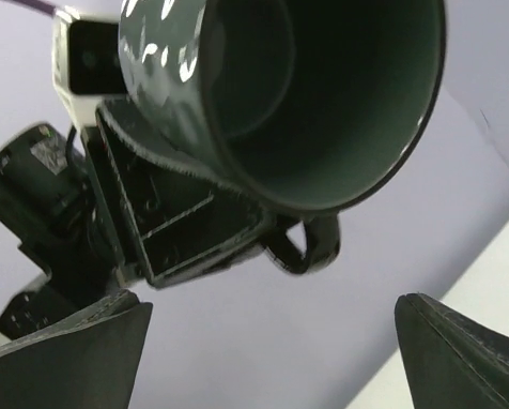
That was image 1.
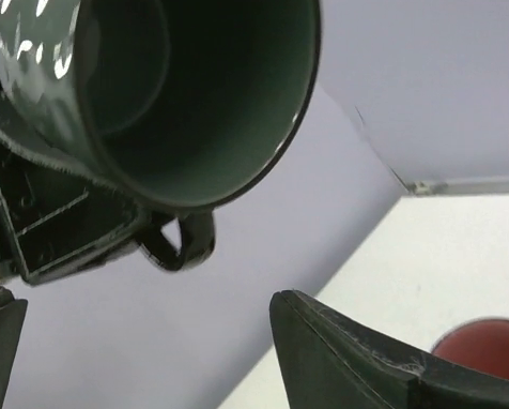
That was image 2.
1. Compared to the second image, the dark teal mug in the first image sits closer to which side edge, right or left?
right
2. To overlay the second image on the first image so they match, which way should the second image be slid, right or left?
right
